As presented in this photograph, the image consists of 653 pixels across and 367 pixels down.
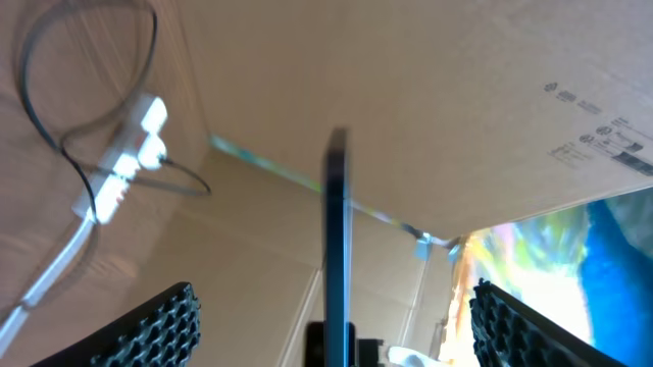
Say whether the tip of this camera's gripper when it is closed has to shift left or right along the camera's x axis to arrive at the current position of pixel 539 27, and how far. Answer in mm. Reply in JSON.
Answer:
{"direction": "right", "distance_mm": 218}

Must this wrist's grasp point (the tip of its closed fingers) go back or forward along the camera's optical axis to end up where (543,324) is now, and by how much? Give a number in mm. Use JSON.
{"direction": "back", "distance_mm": 27}

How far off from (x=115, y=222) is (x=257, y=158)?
0.439m

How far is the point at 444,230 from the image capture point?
920mm

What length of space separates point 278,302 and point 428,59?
73.4 centimetres

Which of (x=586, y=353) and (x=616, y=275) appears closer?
(x=586, y=353)

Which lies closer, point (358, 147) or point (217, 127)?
point (358, 147)

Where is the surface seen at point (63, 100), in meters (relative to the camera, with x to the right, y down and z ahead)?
(-0.292, -0.093, 0.364)

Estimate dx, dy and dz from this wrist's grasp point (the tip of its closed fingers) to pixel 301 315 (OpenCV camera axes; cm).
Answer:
(-7.1, 32.9, 81.9)

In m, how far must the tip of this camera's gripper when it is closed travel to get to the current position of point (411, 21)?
0.383

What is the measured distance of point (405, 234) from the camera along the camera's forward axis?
106.1cm

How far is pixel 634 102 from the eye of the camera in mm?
366

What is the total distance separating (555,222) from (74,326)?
1413mm

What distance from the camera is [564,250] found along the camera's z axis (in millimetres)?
1157

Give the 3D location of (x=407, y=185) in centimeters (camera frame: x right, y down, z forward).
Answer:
(18.3, 0.2, 76.0)

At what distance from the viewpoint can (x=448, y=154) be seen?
589 millimetres

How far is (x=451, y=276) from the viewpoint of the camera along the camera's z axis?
1.055 m

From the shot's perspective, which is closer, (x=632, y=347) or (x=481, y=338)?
(x=481, y=338)

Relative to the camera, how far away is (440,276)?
1.047 m

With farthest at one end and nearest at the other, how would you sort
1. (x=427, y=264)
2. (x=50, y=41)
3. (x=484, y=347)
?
(x=427, y=264) → (x=50, y=41) → (x=484, y=347)

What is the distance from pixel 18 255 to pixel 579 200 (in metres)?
0.816

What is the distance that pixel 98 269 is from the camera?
0.616 m

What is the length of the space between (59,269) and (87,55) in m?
0.328

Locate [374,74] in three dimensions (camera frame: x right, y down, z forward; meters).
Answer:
(0.070, -0.161, 0.488)

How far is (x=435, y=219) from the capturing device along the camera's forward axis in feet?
2.884

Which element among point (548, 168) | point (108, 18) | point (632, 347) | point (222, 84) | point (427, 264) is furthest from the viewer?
point (632, 347)

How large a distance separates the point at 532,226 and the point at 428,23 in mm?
1031
